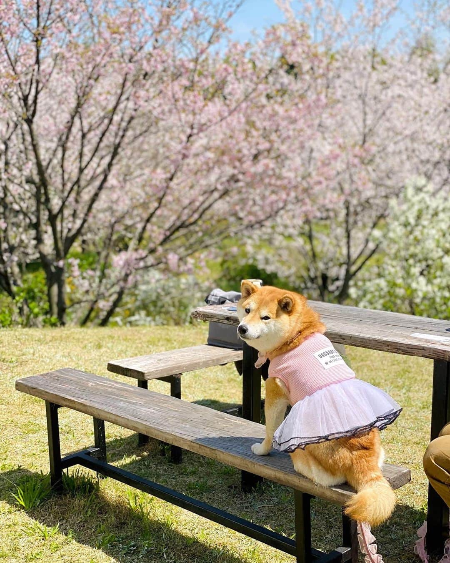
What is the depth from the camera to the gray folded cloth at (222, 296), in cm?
415.2
